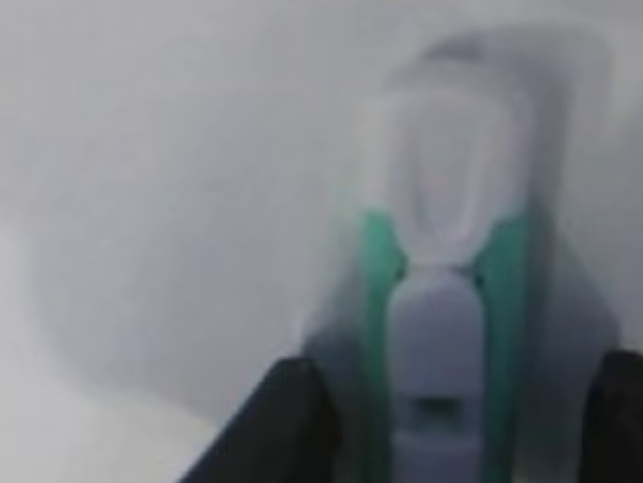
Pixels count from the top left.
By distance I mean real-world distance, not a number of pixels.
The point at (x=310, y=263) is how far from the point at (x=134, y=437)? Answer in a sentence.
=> The direct distance between the point at (x=134, y=437) and the point at (x=310, y=263) works out to 2.8 centimetres.
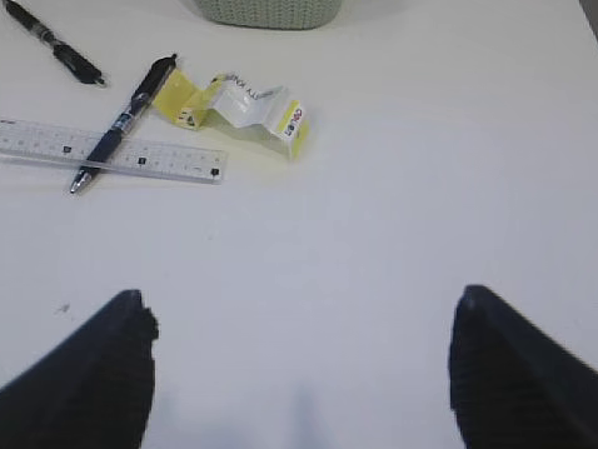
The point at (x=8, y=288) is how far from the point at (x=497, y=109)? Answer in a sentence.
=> The direct distance between the point at (x=497, y=109) and the point at (x=8, y=288) works out to 36.2 centimetres.
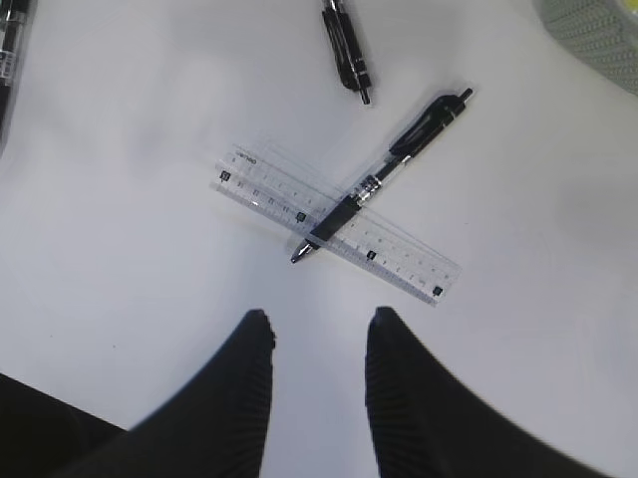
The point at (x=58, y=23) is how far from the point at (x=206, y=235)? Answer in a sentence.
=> The direct distance between the point at (x=206, y=235) and the point at (x=58, y=23) works out to 15.0 centimetres.
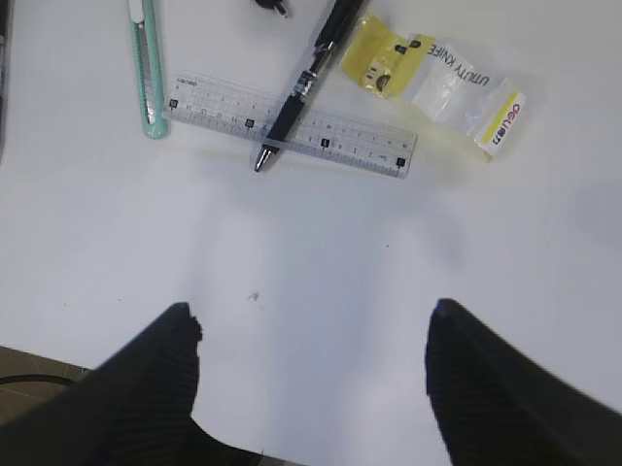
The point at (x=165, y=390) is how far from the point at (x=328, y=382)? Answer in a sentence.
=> The direct distance between the point at (x=328, y=382) and the point at (x=165, y=390) works out to 22.7 centimetres.
